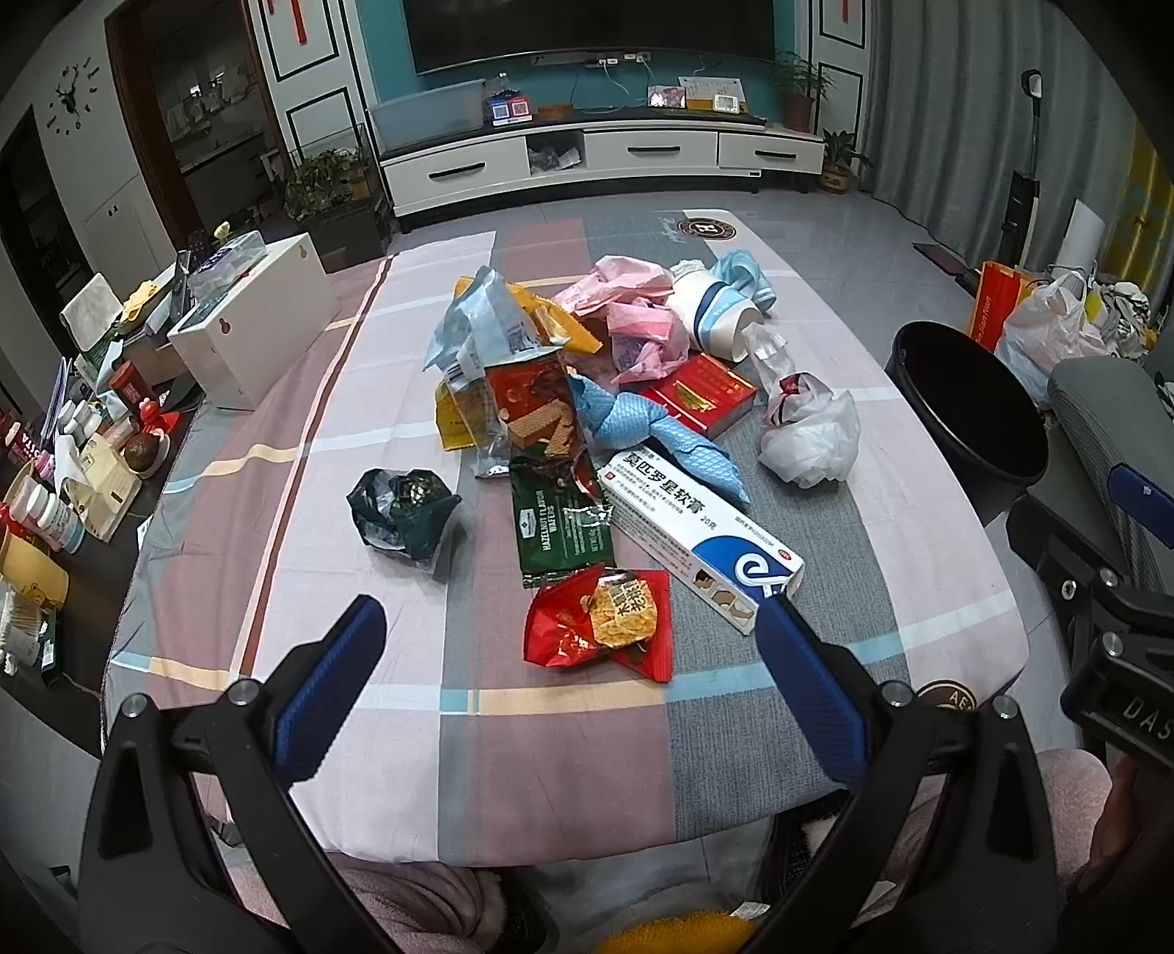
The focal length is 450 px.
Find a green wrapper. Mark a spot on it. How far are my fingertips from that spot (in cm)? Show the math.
Where the fingertips would meet: at (568, 589), depth ~ 13.1 cm
Green wrapper: at (563, 525), depth ~ 25.5 cm
Forward = object depth - fingertip depth = 25.5 - 13.1 = 12.4 cm
Right of the fingertips ~ -0.3 cm
Down from the fingertips ~ -0.4 cm
Distance = sqrt(forward**2 + right**2 + down**2) = sqrt(12.4**2 + (-0.3)**2 + (-0.4)**2) = 12.4 cm
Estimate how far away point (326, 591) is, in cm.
26.4
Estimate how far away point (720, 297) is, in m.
0.35
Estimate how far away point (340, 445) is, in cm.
34.4
